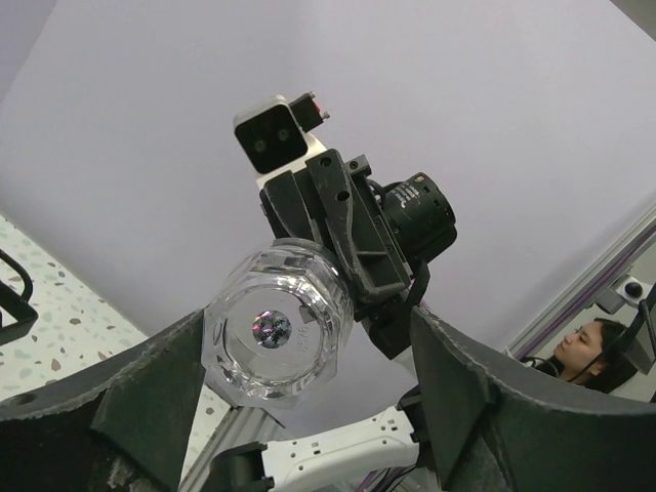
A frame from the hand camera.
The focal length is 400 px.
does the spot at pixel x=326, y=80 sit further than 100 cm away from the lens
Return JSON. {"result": false}
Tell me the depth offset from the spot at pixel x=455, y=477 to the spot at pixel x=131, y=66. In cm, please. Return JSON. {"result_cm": 62.3}
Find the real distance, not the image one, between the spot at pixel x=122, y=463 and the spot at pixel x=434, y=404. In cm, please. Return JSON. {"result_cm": 7.8}
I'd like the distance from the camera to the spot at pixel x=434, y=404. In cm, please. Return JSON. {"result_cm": 11.2}
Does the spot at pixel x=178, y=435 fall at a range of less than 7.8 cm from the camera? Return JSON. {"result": false}
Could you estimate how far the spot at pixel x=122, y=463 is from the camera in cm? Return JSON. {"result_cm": 7.9}
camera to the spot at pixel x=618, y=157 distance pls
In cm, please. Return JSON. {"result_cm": 61.6}
